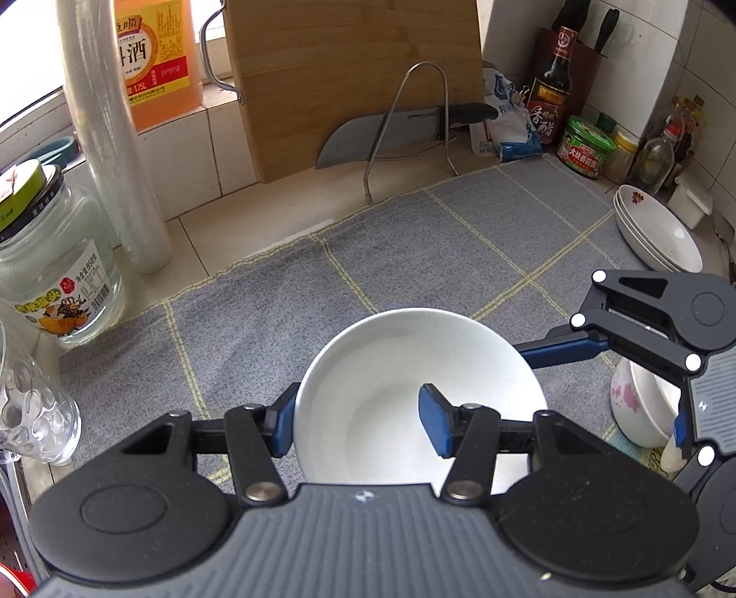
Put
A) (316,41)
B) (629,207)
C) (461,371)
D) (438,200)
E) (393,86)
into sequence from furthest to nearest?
(629,207) > (438,200) > (393,86) > (316,41) > (461,371)

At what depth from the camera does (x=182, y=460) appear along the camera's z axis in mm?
69

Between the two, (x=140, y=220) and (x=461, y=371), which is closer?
(x=461, y=371)

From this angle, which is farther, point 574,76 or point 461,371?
point 574,76

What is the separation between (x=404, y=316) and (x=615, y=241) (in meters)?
0.405

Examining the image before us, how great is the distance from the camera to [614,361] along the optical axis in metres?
0.263

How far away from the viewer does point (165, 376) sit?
21.8 cm

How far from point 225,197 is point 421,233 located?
0.215m

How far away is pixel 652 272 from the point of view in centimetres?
12.3

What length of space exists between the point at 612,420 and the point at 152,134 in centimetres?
47.9

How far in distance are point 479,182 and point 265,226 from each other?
10.70 inches

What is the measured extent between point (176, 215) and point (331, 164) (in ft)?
0.575

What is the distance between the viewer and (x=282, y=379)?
0.741 ft

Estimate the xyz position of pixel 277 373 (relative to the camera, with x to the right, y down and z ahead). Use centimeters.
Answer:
(-6.0, 4.4, 22.9)

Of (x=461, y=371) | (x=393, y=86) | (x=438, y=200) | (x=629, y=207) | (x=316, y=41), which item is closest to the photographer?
(x=461, y=371)

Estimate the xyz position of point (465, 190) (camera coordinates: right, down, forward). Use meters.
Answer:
(0.123, -0.144, 0.390)

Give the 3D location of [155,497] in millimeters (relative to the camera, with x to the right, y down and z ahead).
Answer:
(-40, 37, 50)

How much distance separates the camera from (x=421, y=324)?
0.543ft

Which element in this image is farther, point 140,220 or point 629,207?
point 629,207

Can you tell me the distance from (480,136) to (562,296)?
292mm

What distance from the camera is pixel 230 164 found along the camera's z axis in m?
0.327

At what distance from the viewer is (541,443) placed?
0.075m

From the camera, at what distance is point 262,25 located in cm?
19.7
